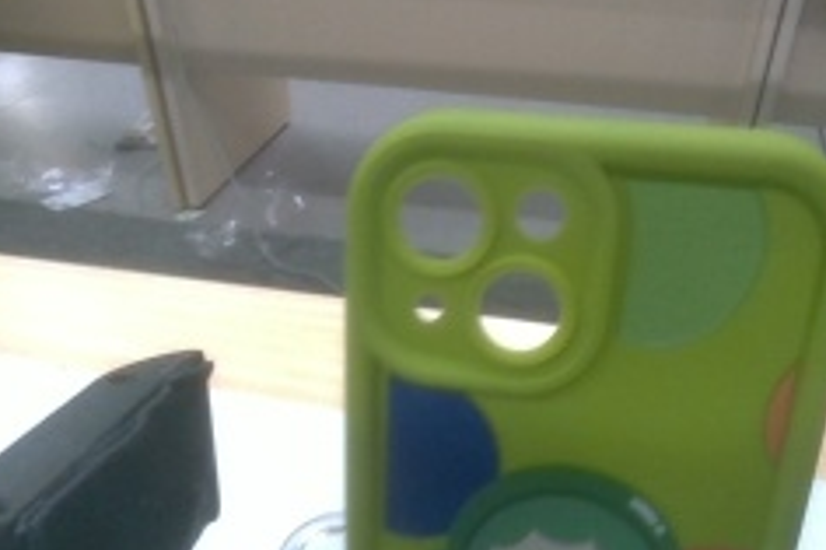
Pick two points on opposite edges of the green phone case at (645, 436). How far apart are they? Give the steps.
Physical size ≈ 7.5 cm
Edge pixels: (347, 431), (819, 440)
Size in the image = √((819 − 347)² + (440 − 431)²) = 472 px
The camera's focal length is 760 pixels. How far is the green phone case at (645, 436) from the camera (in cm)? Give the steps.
Distance = focal length × physical size ÷ size in the image = 760 × 7.5 ÷ 472 = 12.1 cm
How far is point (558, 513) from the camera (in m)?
0.128
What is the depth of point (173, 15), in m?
1.486
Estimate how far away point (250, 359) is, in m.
0.331
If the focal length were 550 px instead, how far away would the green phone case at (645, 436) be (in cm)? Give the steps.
Distance = focal length × physical size ÷ size in the image = 550 × 7.5 ÷ 472 = 8.7 cm
